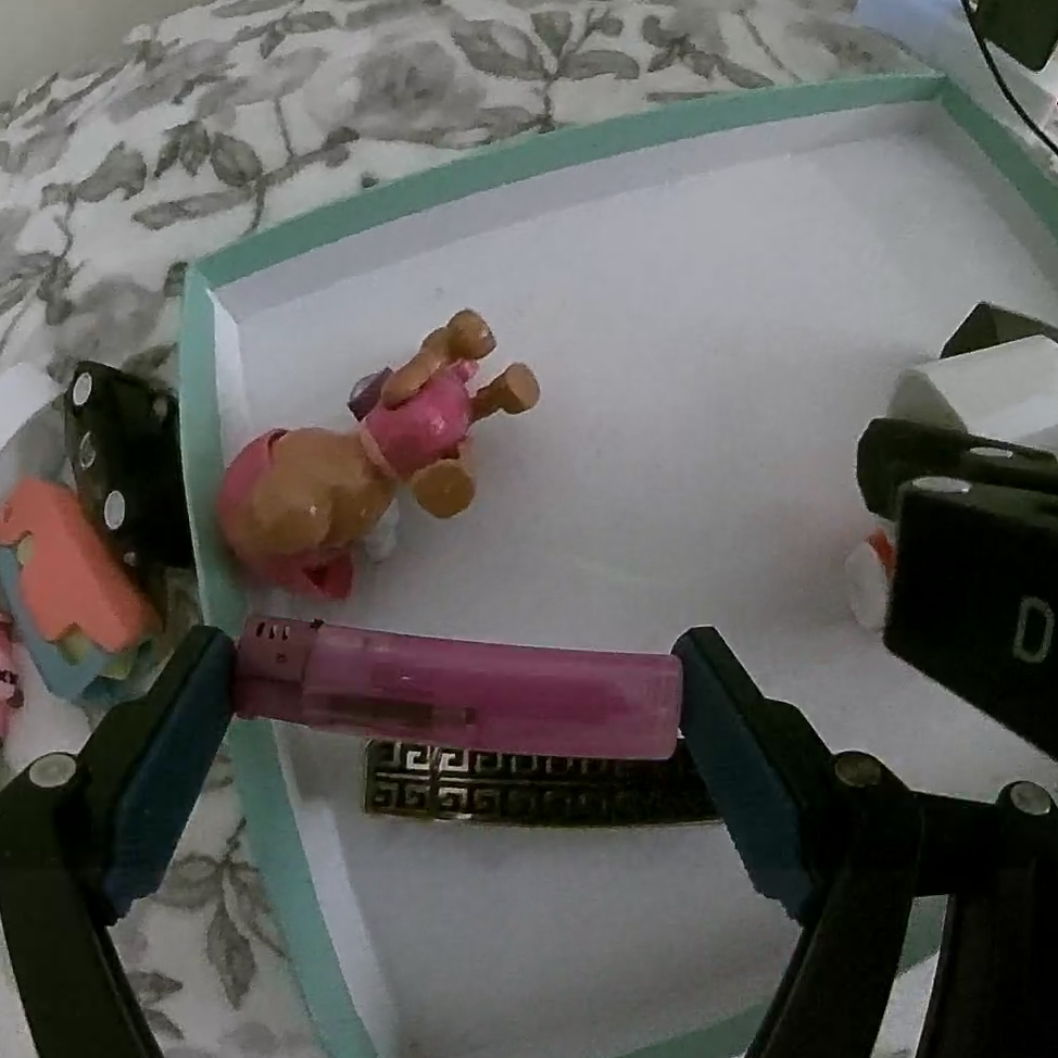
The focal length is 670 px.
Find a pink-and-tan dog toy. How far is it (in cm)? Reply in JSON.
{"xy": [302, 494], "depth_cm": 13.4}
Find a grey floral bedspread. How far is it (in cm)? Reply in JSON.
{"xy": [49, 230], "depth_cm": 25.9}
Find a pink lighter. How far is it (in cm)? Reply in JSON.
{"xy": [538, 701], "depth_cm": 10.8}
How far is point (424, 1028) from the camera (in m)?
0.118
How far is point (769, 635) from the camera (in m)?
0.142
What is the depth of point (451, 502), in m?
0.131
